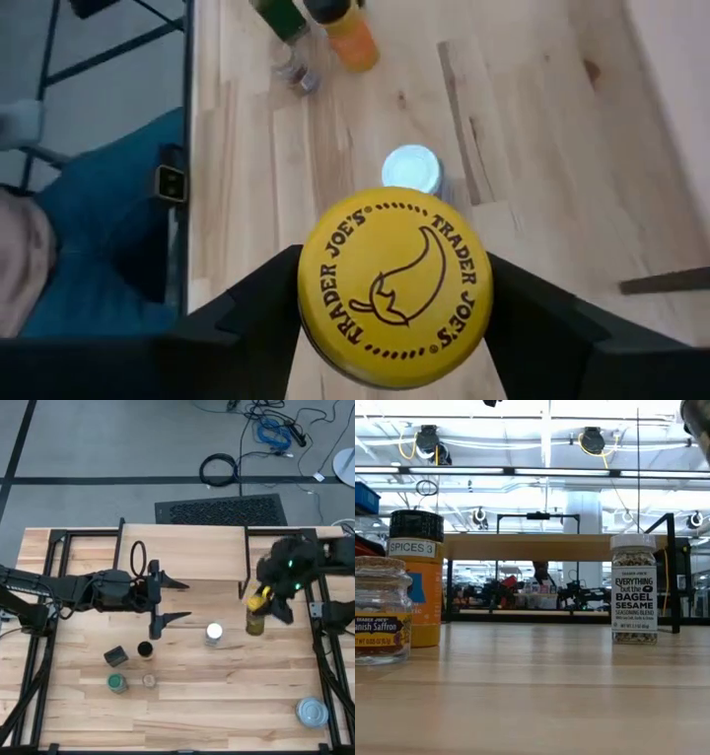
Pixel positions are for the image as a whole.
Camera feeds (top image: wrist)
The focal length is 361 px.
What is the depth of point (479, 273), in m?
0.085
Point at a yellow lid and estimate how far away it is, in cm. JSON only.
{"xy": [395, 285], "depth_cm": 8.2}
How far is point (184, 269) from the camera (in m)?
0.475
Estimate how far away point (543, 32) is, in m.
0.375
